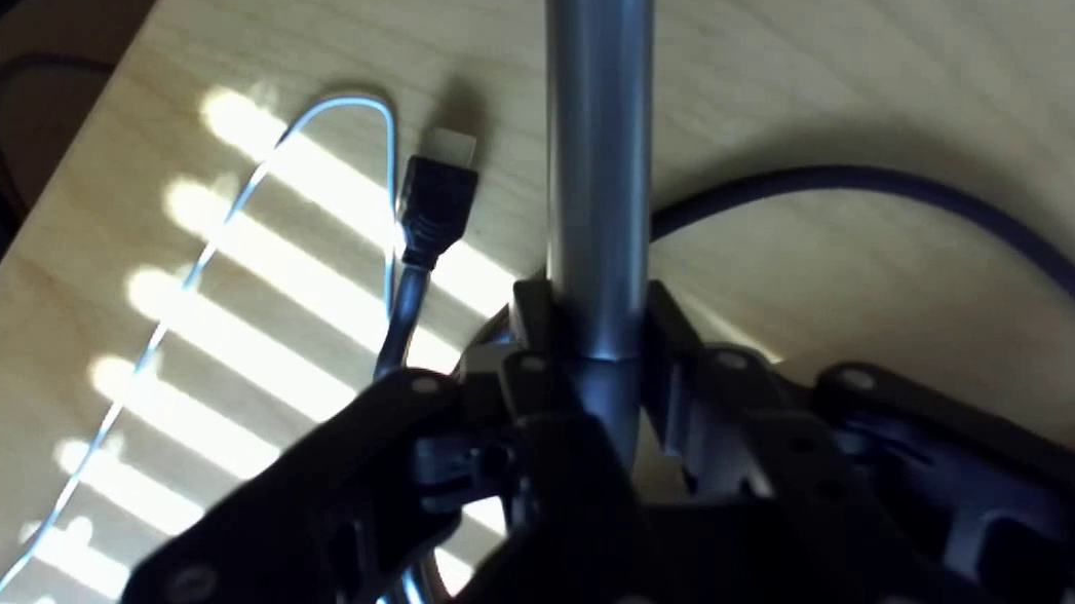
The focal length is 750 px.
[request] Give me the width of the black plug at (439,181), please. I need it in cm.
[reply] 2.0 centimeters
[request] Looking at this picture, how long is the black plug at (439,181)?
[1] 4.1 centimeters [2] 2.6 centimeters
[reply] 1
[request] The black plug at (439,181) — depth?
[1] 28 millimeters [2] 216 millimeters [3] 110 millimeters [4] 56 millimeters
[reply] 2
